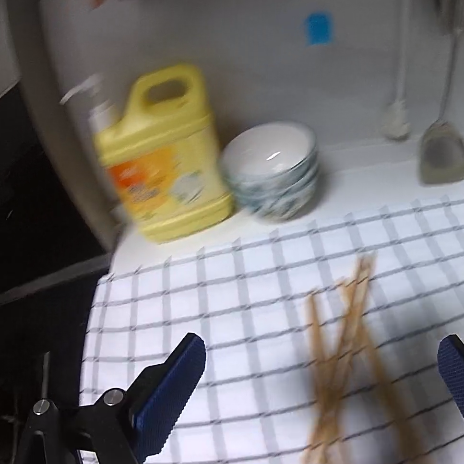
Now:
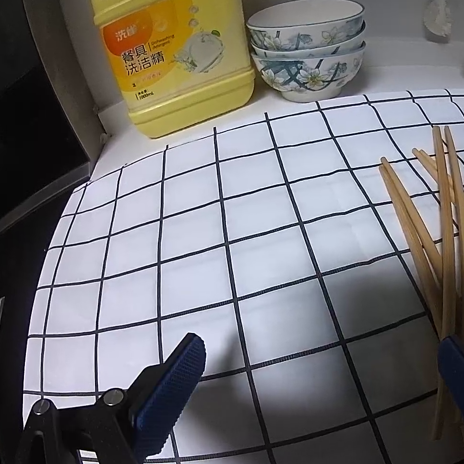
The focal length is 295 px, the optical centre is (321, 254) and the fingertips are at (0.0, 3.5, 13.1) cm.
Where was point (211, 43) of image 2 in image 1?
[194, 181]
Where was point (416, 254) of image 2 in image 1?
[317, 366]
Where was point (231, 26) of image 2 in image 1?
[207, 167]
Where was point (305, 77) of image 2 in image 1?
[265, 212]
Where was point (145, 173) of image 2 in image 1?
[152, 283]
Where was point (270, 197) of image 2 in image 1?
[236, 317]
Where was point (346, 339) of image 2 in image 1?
[275, 411]
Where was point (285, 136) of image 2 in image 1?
[249, 265]
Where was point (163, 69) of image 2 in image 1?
[160, 200]
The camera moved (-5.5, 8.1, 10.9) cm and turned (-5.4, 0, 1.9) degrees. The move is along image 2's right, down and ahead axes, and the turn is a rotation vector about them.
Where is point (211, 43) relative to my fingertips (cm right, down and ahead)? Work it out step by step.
Same point in image 1: (194, 181)
Lens distortion: too large to triangulate
Depth by eye ≈ 20.6 cm
Right of the camera ≈ -10.1 cm
Down from the camera ≈ -19.4 cm
From the fingertips = (right, down, depth) − fingertips = (-10.1, -19.4, 20.6) − (0.0, 3.5, 13.1) = (-10.1, -22.9, 7.5) cm
If I closed now, would that point be between the fingertips? no
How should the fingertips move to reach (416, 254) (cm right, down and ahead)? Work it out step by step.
Same point in image 1: (317, 366)
Lens distortion: small
Without the rotation = (317, 366) rotated by (5.4, 0, -1.9) degrees = (320, 335)
Disparity in x = 320 − 416 = -96 px
Pixels from centre = 320 − 321 = -1 px
Depth = (focal length × move right − pixels from centre × move ahead) ÷ disparity = (295 × (-5.5) − (-1) × 10.9) ÷ (-96) = (-1622.5 − (-10.9)) ÷ (-96) = -1611.6 ÷ (-96) = 16.8 cm
Right of the camera ≈ 5.6 cm
Down from the camera ≈ 0.0 cm
From the fingertips = (right, down, depth) − fingertips = (5.6, 0.0, 16.8) − (0.0, 3.5, 13.1) = (5.6, -3.5, 3.7) cm
If I closed now, would that point be between the fingertips? no
